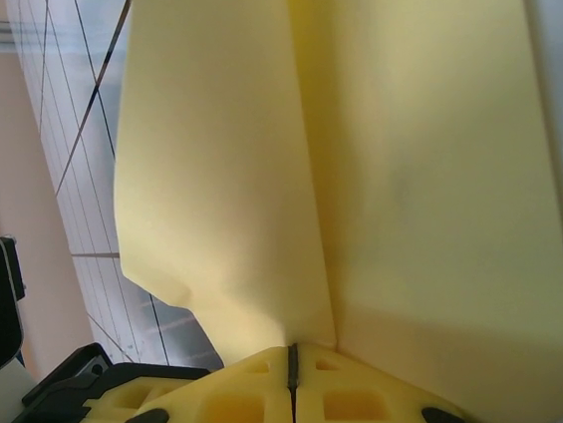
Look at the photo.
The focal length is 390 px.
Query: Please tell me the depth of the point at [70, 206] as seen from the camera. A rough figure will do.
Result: 50 cm
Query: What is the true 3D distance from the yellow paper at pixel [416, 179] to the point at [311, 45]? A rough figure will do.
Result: 3 cm
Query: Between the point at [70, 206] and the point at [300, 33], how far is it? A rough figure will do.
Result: 50 cm
